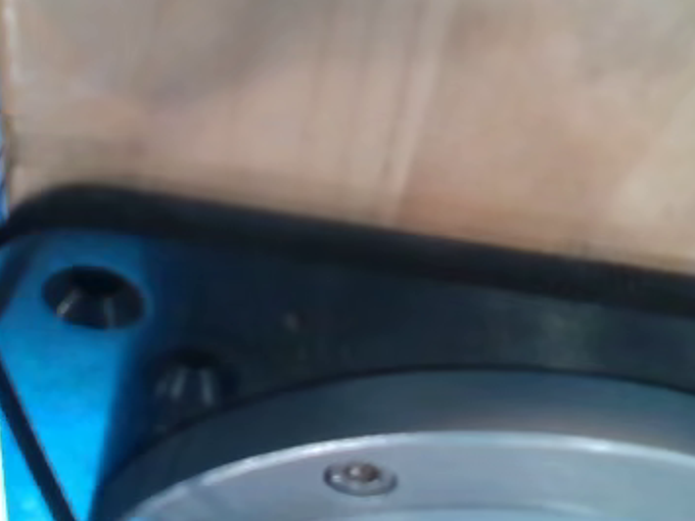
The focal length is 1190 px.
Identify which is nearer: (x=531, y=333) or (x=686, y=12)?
(x=686, y=12)

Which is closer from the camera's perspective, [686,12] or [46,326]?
[686,12]

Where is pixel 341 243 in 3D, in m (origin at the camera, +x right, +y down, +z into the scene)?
(-0.001, -0.002, 0.131)

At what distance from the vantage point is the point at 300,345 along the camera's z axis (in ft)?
0.461

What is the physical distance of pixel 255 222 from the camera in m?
0.131

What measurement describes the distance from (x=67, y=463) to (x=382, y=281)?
0.059 meters

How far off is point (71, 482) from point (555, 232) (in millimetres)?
79

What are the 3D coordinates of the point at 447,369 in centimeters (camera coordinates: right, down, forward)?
(1.1, 1.2, 13.6)

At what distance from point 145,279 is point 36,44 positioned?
1.22 inches

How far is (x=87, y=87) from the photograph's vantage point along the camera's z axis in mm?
119

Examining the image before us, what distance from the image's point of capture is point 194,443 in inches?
5.63

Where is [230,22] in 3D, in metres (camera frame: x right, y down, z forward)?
(-0.011, -0.023, 0.112)

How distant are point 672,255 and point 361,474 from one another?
0.044 m

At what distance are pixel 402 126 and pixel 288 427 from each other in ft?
0.128

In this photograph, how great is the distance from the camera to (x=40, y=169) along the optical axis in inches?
5.05

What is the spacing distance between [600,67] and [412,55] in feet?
0.058

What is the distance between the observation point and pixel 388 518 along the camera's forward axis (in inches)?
5.64

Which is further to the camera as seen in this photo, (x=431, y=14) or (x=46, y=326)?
(x=46, y=326)

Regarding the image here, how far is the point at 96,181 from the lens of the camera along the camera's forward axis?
0.423 ft

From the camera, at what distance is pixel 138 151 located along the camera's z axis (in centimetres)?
12.5

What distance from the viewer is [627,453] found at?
13.5 cm
